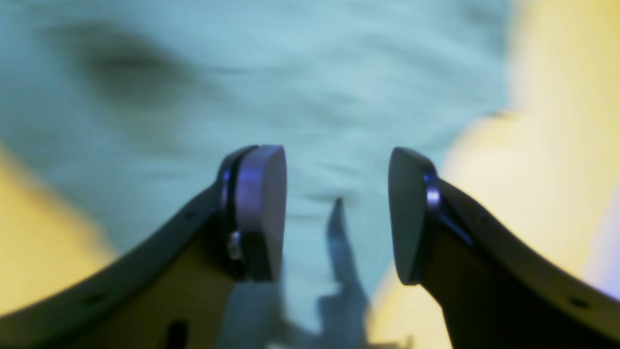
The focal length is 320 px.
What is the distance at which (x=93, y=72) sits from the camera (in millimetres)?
154

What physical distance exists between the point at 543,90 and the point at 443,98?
4.42 inches

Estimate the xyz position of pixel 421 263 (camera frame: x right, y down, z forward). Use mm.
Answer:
(32, 25, 89)

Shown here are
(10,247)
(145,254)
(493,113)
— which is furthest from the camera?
(493,113)

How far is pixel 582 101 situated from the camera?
27.9 centimetres

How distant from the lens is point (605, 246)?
10.95 inches

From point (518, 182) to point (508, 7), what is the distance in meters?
0.141

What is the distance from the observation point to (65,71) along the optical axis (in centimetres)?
15.0

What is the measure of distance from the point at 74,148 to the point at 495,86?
27.0cm

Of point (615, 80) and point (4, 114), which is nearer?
point (4, 114)

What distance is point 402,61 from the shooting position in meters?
0.210

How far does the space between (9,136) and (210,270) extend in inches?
4.88

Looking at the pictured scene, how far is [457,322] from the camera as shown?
0.254 feet

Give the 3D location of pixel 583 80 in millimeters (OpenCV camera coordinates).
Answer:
(255, -87, 282)

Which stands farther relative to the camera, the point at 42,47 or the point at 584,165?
the point at 584,165

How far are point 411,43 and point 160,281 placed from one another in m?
0.208

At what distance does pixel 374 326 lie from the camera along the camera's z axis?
0.197 metres

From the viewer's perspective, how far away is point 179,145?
0.165m

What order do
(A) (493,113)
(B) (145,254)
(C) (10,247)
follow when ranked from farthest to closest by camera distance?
(A) (493,113)
(C) (10,247)
(B) (145,254)

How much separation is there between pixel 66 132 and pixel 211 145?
0.061m

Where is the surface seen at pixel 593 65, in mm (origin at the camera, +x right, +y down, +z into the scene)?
(272, -105, 289)

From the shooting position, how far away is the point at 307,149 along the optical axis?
0.611 feet

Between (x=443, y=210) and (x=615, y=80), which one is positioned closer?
(x=443, y=210)
